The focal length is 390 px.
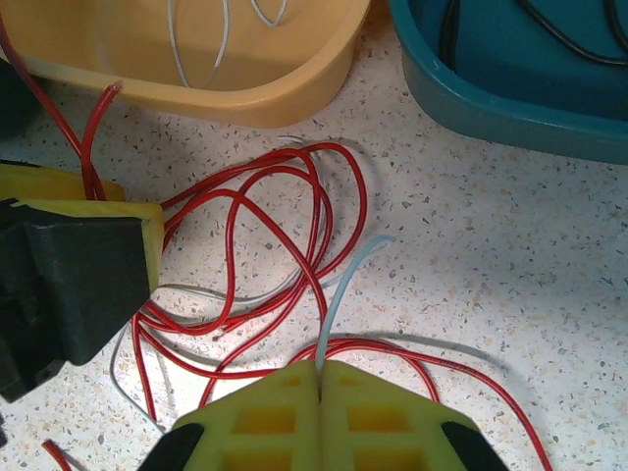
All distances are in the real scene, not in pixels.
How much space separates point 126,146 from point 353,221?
129 millimetres

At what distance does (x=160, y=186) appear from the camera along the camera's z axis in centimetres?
20.2

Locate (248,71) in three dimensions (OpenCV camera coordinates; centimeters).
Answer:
(-3.4, -8.6, 19.5)

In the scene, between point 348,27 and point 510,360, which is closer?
point 348,27

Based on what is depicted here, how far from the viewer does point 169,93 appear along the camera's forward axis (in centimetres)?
13.4

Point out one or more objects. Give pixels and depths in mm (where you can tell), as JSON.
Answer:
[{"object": "teal tray", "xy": [490, 108], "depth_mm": 119}, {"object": "whitish cable", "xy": [344, 285]}]

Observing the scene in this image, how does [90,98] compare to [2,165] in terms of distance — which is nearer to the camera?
[2,165]

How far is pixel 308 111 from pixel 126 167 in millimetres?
106

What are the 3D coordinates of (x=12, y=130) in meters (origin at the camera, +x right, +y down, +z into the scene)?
(-0.166, -0.060, 0.208)

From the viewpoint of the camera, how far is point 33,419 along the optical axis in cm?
20.7

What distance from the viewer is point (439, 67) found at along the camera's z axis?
12.1 cm

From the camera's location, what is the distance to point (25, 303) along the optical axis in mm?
119

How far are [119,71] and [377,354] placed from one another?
198 mm

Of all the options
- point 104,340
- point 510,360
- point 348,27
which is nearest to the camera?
point 348,27

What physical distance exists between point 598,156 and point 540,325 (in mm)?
77

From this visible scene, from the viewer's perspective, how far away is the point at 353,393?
0.240ft

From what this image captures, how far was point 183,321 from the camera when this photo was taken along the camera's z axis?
0.650 ft

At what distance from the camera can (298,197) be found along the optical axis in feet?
0.633
